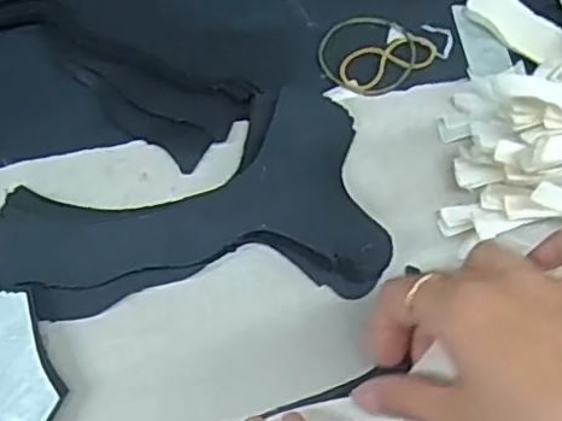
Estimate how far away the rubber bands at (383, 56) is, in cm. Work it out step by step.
Edge pixels: (322, 38), (447, 58)
True size: about 7.1 cm
Size in pixels = sqrt((447 - 322)^2 + (58 - 38)^2) = 127 px
Focal length: about 710 px
Distance from the camera = focal length * true size / size in pixels = 710 * 7.1 / 127 = 39.7 cm
